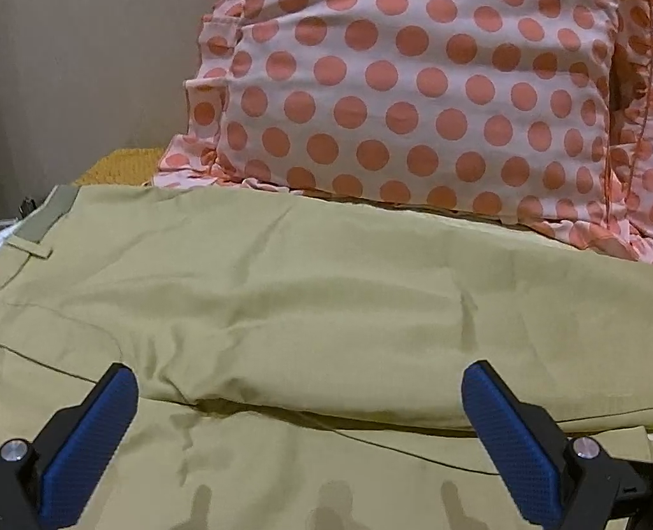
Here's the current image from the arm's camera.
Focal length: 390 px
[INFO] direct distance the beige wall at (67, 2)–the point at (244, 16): 294 mm
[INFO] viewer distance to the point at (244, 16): 286 mm
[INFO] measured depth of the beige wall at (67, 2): 339 mm
